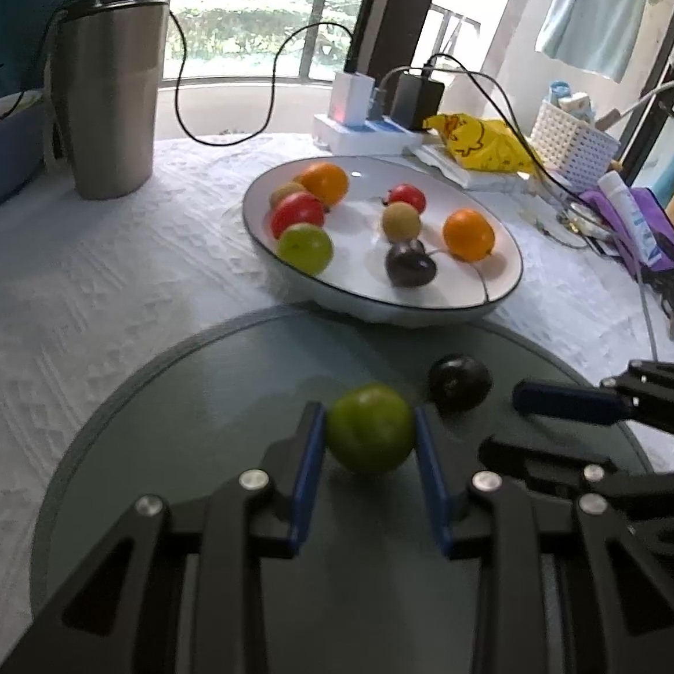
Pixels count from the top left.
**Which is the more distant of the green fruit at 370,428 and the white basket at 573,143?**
the white basket

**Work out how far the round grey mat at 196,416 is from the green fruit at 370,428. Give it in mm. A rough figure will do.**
around 72 millimeters

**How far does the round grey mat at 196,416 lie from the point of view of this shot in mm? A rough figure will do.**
around 128 millimeters

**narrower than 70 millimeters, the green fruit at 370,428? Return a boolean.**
true

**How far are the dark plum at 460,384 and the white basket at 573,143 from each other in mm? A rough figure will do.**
around 402 millimeters

